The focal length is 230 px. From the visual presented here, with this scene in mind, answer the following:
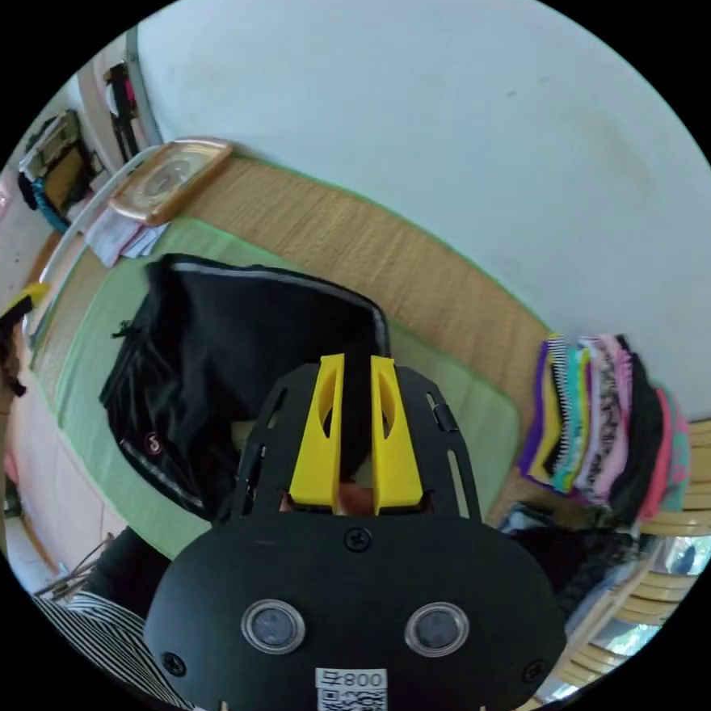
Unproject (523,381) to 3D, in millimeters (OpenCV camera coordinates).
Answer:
(503, 73, 569)

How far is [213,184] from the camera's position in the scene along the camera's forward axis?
0.549m

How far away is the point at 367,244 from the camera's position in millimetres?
568

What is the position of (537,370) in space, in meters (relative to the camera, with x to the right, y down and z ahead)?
(0.549, 0.039, 0.558)

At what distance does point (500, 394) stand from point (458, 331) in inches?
8.39

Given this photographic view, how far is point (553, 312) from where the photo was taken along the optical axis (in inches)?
21.83

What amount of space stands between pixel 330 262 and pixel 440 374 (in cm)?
38.5

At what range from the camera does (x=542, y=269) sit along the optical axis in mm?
471

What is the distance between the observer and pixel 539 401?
1.684 ft

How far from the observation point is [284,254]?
0.531 m

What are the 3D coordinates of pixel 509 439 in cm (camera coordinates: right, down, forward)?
(43.3, 23.3, 52.8)

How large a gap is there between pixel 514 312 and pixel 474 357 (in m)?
0.237

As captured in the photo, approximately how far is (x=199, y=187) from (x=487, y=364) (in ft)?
3.395

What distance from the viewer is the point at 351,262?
55.1 cm

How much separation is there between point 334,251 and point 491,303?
47.0cm

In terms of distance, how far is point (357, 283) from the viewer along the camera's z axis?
54.2 cm

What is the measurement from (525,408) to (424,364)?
0.366 meters

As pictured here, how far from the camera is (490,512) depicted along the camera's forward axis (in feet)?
1.566
